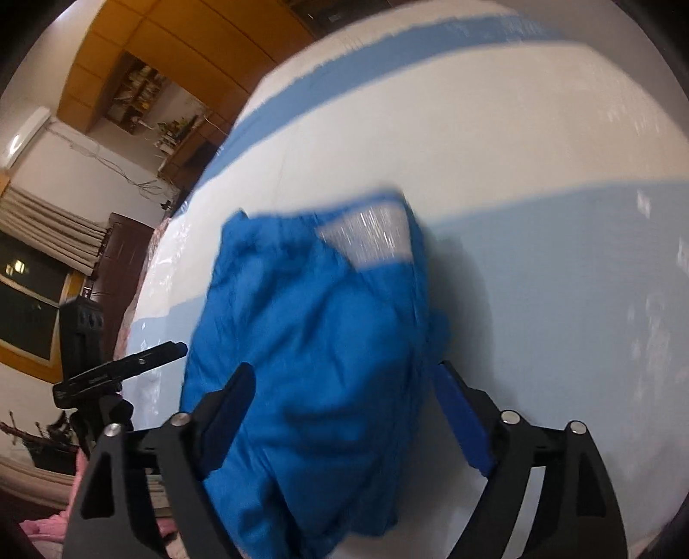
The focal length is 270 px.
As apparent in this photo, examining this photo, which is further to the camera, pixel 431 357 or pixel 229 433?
pixel 431 357

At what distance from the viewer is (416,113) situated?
0.828ft

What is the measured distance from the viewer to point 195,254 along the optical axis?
45.8 centimetres

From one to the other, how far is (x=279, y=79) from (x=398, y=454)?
1.055 m

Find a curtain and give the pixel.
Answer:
(43, 224)

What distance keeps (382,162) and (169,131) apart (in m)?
3.557

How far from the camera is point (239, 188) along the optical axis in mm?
439

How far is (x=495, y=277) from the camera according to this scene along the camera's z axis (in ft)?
0.513

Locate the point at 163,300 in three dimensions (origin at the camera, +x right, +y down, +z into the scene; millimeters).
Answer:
(-413, 22, 503)

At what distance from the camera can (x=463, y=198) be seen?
18.7cm

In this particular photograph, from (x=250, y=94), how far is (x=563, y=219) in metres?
2.453

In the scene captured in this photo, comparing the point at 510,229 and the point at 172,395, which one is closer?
the point at 510,229

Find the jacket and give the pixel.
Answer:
(310, 353)

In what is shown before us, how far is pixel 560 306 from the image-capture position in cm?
12.4

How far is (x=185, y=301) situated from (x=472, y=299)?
45.2 cm

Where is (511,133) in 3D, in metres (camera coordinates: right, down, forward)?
(0.160, -0.149, 0.177)

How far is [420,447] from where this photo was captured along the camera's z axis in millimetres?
146

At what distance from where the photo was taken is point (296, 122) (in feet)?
1.358

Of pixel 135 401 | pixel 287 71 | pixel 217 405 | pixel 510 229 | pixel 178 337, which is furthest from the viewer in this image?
pixel 287 71
